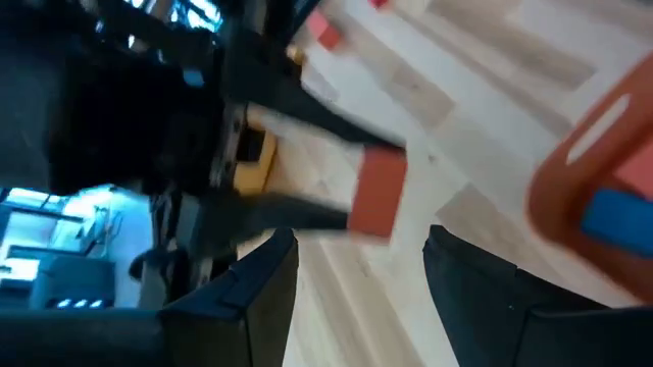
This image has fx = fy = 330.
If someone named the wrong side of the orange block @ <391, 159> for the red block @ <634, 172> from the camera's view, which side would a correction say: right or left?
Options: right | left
right
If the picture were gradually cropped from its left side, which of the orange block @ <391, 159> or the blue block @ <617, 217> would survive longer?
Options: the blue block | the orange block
the blue block
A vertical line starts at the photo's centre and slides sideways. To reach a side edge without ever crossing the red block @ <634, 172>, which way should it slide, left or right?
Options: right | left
left
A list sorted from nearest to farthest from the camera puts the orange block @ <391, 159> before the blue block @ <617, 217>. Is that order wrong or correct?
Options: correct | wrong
correct
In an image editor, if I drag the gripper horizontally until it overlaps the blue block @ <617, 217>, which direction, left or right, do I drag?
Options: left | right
right
